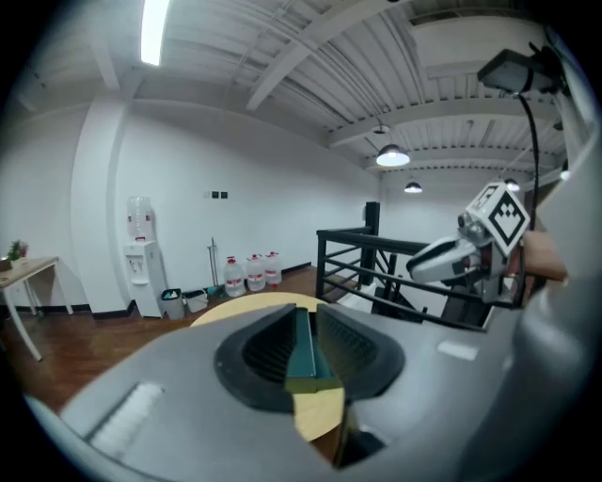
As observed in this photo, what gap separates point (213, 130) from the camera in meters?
1.378

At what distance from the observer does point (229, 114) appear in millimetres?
1438

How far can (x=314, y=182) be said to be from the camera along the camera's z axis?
105.87 inches

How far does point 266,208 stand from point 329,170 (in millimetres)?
1767

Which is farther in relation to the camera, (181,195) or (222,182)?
(222,182)

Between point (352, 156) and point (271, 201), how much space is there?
2811mm

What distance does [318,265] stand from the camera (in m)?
1.128

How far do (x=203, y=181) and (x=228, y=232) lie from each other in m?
0.731

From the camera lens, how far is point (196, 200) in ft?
4.735

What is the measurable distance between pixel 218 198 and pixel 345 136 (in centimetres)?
253.4

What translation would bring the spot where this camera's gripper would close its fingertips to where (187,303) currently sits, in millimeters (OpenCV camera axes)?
(-1266, 659, 1128)

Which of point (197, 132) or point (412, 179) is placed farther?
point (412, 179)

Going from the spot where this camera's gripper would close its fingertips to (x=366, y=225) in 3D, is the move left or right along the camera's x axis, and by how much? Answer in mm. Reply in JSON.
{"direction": "right", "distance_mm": 851}

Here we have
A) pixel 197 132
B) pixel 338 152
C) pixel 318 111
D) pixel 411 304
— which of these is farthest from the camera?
pixel 411 304

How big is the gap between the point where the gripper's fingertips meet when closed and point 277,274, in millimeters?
2104

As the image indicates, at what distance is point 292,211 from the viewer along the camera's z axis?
242.9 cm

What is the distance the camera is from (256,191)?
76.73 inches

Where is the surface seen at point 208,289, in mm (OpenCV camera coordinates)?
(-1221, 660, 1606)

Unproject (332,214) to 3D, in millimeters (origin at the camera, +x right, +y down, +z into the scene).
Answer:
(714, -581, 3216)

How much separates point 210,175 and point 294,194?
4.493 ft

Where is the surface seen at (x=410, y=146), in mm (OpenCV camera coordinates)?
(2701, -2308, 2631)

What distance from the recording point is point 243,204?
1.856 metres

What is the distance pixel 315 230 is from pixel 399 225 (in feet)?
13.088

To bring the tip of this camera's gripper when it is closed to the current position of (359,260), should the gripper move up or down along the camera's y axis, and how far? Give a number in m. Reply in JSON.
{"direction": "down", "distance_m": 0.204}

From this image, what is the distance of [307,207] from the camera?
8.715 feet

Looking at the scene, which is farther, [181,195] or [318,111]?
[318,111]

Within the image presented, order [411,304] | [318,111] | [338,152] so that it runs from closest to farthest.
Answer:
1. [318,111]
2. [338,152]
3. [411,304]
